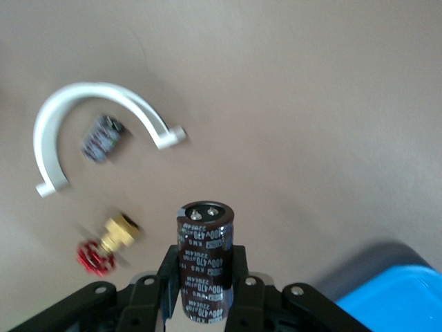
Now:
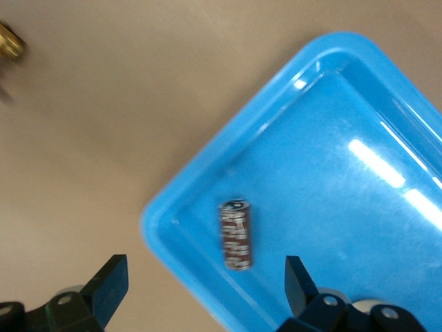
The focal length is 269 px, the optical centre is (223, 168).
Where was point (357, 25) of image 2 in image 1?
[421, 239]
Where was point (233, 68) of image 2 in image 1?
[321, 258]
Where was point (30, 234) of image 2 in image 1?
out of view
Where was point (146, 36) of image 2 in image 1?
[250, 232]
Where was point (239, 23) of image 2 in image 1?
[328, 230]
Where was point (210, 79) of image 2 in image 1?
[303, 264]
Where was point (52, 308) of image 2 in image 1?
on the gripper
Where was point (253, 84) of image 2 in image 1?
[337, 269]
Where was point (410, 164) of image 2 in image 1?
out of view
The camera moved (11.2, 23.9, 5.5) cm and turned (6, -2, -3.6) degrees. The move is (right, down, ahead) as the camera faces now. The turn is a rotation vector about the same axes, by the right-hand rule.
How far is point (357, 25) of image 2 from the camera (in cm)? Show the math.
Match in image 1: (421, 239)
Lens distortion: small
Without the rotation = (421, 239) rotated by (-6, 2, 3.6) degrees = (438, 286)
Parallax in y = 286 − 25 = 261 px
Pixels from centre = 286 − 168 = 118 px
Depth = (focal length × move down − pixels from centre × move ahead) / parallax = (269 × 23.9 − 118 × 5.5) / 261 = (6429.1 − 649) / 261 = 5780.1 / 261 = 22.1 cm
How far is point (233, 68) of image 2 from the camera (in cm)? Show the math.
Match in image 1: (321, 258)
Lens distortion: small
Without the rotation = (321, 258) rotated by (-6, 2, 3.6) degrees = (329, 299)
Parallax in y = 299 − 68 = 231 px
Pixels from centre = 299 − 168 = 131 px
Depth = (focal length × move down − pixels from centre × move ahead) / parallax = (269 × 23.9 − 131 × 5.5) / 231 = (6429.1 − 720.5) / 231 = 5708.6 / 231 = 24.7 cm
